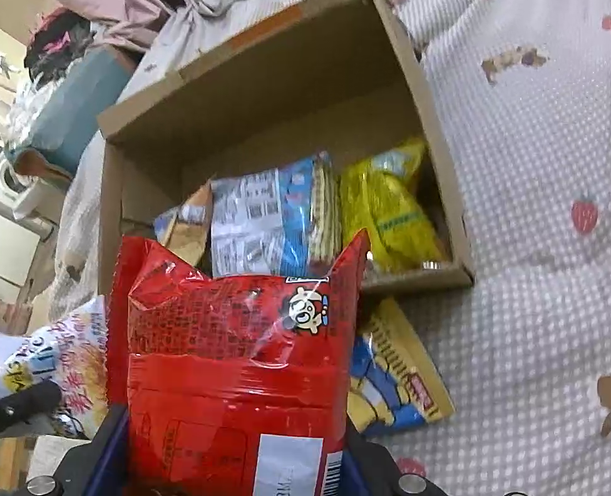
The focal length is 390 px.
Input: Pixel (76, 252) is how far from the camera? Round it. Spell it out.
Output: fifty centimetres
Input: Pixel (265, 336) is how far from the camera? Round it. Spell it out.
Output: nine centimetres
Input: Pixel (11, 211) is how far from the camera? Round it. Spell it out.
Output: two hundred nineteen centimetres
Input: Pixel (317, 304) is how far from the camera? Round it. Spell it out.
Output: nine centimetres
